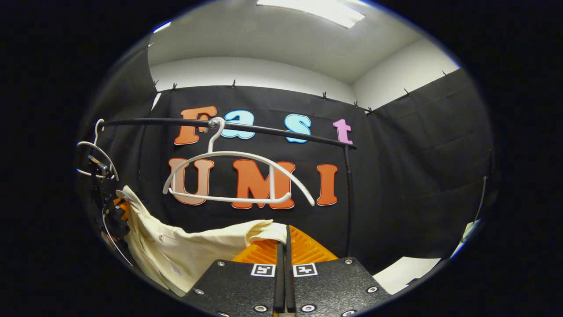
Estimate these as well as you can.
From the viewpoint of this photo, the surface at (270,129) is 0.347 meters away.
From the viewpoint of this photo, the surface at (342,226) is 0.830 meters away.
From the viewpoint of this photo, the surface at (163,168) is 0.695 meters away.
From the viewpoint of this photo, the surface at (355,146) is 0.473 meters away.
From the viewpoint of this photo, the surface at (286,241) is 0.101 meters away.
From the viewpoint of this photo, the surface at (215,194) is 0.766 meters away.
